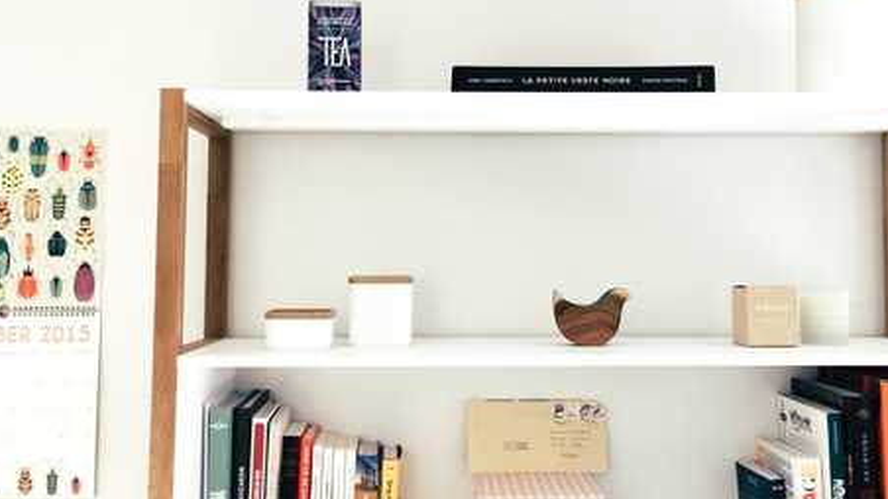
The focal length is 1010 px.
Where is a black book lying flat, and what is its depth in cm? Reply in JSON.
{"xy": [584, 79], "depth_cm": 139.1}
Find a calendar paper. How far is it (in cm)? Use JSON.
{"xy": [4, 317], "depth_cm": 156.6}
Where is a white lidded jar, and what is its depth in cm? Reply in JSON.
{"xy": [832, 22], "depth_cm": 140.4}
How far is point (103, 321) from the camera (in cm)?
158.2
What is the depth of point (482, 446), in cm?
155.9
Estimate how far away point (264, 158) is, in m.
1.596
